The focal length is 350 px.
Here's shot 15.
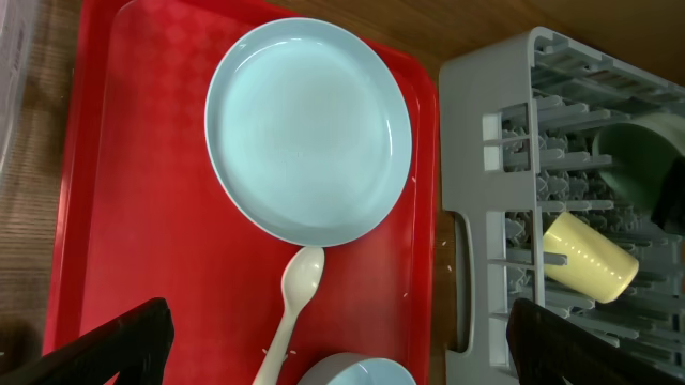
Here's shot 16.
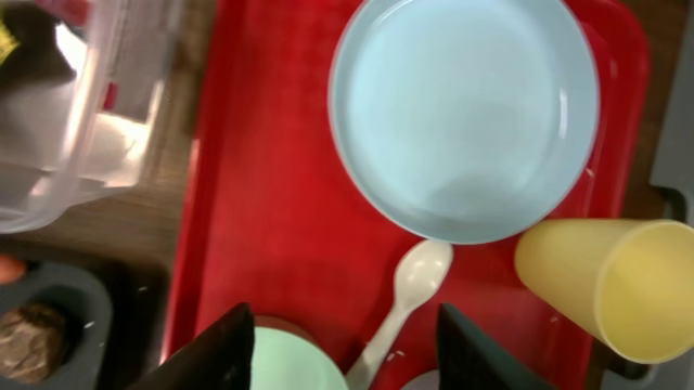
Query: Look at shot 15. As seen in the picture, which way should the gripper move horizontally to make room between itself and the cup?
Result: left
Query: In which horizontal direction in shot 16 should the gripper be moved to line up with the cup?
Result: right
